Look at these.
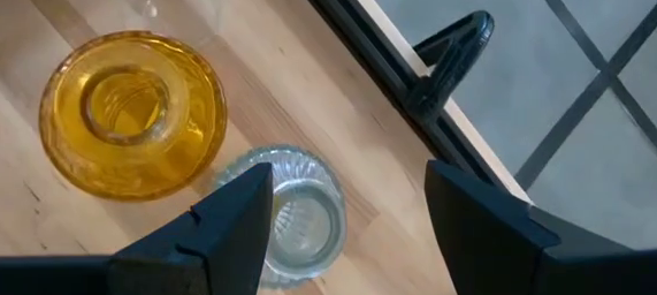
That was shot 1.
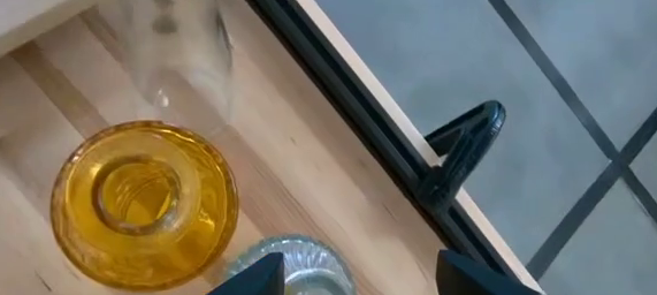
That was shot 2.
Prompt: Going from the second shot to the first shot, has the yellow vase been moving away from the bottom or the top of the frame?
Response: the bottom

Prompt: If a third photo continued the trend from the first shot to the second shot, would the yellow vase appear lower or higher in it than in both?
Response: lower

